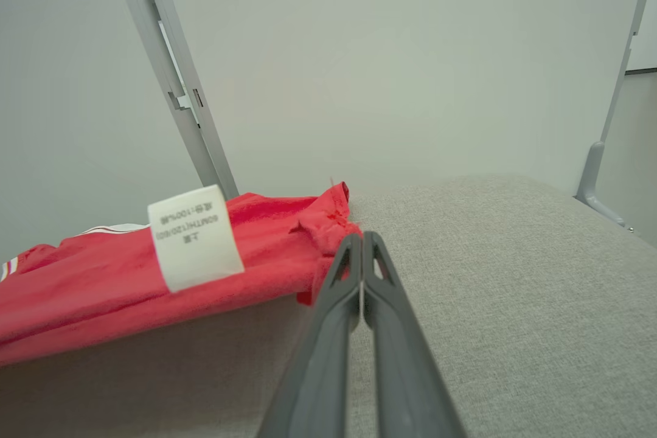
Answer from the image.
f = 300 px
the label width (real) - 1.0 inches
